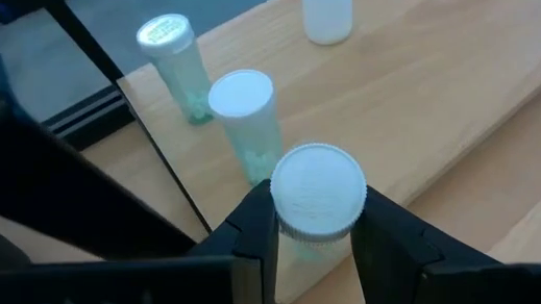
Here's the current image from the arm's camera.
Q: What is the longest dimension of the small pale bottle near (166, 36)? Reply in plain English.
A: It measures roughly 65 millimetres.
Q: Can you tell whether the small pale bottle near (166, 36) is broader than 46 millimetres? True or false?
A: false
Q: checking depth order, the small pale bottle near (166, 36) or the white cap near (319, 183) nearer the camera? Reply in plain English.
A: The white cap, by the look of it.
